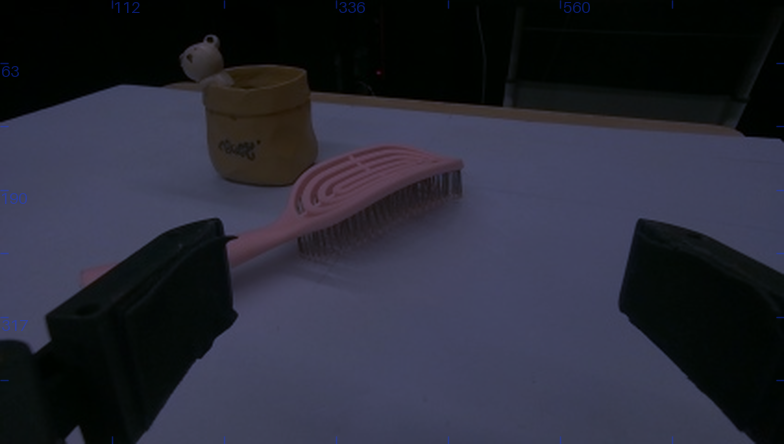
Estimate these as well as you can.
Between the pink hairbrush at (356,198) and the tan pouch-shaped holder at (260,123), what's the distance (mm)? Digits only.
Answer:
110
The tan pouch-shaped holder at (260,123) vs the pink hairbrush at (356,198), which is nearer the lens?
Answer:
pink hairbrush
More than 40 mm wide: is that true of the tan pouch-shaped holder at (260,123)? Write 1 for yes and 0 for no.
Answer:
1
